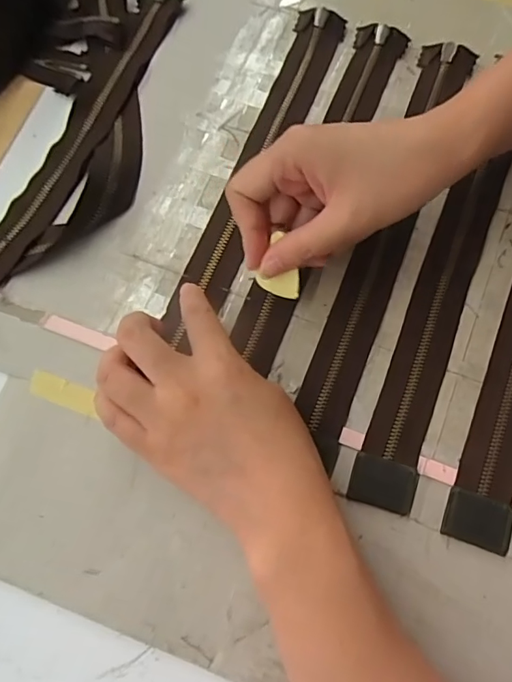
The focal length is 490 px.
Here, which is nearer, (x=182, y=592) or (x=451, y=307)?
(x=182, y=592)

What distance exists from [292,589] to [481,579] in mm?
109

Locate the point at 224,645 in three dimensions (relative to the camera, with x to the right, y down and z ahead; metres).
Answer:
(-0.016, 0.160, 0.253)

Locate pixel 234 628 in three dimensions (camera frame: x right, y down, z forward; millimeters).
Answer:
(-11, 153, 255)

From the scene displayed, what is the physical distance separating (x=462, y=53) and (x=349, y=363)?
9.47 inches

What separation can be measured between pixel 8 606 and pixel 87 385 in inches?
4.96

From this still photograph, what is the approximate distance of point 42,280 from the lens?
0.329 m

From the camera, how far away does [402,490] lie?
0.264m

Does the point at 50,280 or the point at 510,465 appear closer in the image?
the point at 510,465

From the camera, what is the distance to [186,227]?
13.18 inches

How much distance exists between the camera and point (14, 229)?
342 mm

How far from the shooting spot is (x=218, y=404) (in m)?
0.242

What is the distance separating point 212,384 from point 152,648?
0.479ft

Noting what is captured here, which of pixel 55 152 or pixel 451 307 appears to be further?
pixel 55 152

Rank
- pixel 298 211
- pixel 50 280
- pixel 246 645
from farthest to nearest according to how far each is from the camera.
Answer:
pixel 50 280, pixel 298 211, pixel 246 645

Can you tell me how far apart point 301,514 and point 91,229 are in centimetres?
23.3

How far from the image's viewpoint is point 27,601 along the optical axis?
10.65 inches

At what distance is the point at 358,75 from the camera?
0.358 meters

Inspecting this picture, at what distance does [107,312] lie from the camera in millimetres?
320

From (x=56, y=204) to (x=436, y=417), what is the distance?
28.6 cm

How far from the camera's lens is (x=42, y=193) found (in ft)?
1.150

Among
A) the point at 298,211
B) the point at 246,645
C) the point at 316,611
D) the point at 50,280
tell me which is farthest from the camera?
the point at 50,280

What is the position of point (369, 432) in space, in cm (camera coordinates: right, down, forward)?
(6.7, 5.4, 28.0)
